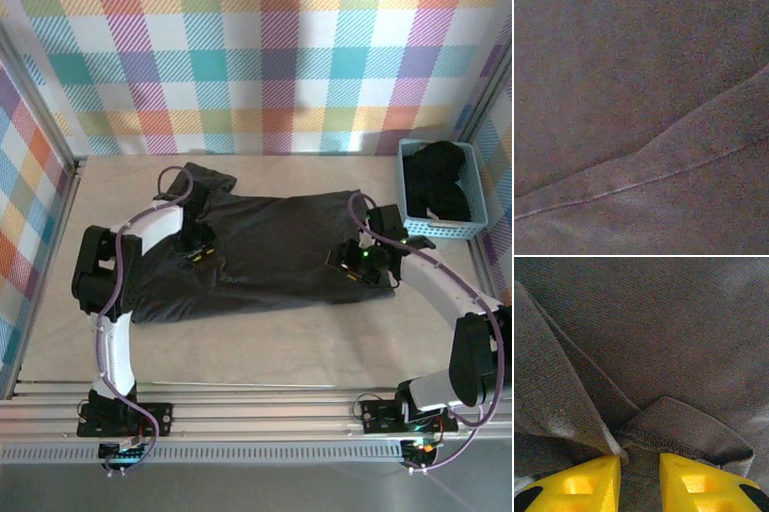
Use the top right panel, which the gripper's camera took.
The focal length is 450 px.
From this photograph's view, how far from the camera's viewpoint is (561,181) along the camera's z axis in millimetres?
227

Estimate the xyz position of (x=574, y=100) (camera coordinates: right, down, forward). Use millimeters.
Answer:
(-32, -12, 218)

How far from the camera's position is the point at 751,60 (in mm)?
170

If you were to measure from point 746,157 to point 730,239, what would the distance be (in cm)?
3.5

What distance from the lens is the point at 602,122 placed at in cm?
21.0

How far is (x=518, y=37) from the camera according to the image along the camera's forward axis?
23.5 cm

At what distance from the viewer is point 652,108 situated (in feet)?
0.639

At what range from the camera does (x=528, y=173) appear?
24.1 centimetres

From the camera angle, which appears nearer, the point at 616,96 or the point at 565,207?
the point at 616,96

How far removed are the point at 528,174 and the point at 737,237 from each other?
0.394ft

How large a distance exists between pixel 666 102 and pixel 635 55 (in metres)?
0.025

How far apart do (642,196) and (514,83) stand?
9.4cm

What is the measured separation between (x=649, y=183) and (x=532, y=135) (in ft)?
0.244

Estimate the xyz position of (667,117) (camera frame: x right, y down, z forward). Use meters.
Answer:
(0.011, -0.004, 0.192)

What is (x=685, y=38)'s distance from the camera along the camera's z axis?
0.602 feet

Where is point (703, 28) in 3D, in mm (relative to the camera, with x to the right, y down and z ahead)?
(24, -38, 179)

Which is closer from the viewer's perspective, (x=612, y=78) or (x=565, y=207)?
(x=612, y=78)

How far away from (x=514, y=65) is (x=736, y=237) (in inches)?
5.61

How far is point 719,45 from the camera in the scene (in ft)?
0.577

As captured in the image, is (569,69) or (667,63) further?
(569,69)

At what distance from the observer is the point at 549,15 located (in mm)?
221
